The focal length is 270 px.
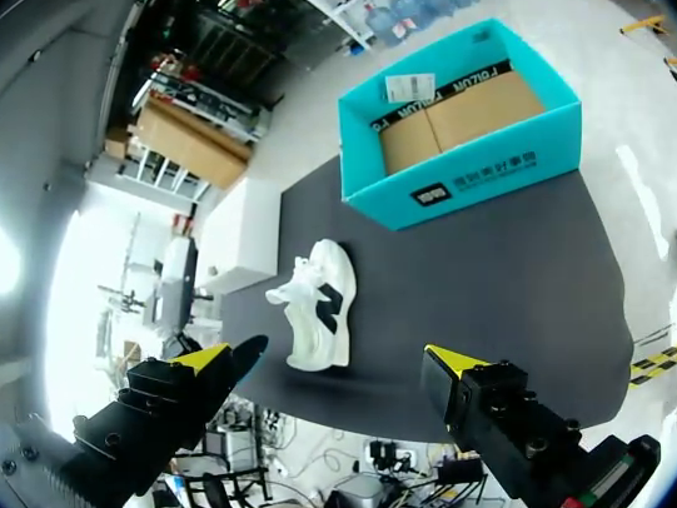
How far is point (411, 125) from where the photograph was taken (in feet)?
1.814

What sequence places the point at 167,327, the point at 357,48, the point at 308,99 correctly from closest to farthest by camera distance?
1. the point at 167,327
2. the point at 357,48
3. the point at 308,99

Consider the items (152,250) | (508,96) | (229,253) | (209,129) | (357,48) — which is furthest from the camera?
(152,250)

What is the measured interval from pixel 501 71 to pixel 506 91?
6.1cm

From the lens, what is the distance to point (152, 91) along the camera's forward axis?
2.224 metres

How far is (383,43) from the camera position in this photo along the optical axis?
6.676 ft

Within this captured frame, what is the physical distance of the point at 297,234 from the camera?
0.763m

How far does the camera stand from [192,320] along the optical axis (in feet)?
5.426

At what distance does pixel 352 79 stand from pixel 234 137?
192.5cm

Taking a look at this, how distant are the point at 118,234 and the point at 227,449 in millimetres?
4007

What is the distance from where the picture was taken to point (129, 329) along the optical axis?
10.215 feet

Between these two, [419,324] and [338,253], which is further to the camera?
[338,253]

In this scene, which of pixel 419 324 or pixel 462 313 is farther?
pixel 419 324

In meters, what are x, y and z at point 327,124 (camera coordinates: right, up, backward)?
(-0.096, 1.196, -2.242)

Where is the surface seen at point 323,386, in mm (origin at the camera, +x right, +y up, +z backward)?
(-32, -301, -551)

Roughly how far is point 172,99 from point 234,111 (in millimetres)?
920

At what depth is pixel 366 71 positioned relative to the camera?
6.832 ft

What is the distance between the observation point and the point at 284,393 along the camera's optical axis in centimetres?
63.3

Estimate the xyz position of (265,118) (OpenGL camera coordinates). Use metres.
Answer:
(-0.995, 1.895, -3.247)

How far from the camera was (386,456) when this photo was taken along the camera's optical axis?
94.5cm

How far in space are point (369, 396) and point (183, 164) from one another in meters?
3.900

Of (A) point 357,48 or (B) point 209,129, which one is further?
(B) point 209,129

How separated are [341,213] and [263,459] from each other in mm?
2155
